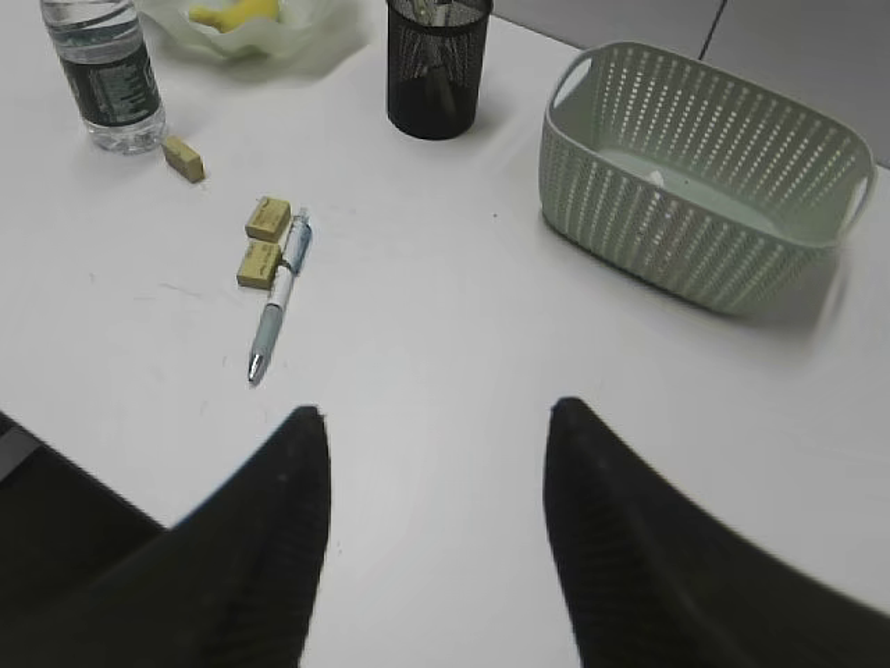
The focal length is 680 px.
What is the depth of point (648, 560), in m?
0.07
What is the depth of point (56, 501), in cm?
105.8
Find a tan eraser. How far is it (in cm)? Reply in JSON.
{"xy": [270, 219], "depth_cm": 48.0}
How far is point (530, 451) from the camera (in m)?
0.40
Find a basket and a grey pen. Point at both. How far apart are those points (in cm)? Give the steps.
Basket: pixel (768, 181), depth ≈ 52.8 cm
Grey pen: pixel (301, 233), depth ≈ 48.3 cm
Difference in the image plane ≈ 35.3 cm
Depth difference = 52.8 − 48.3 = 4.5 cm
Straight-line distance = √(difference in the image plane² + depth difference²) = √(35.3² + 4.5²) = 35.6 cm
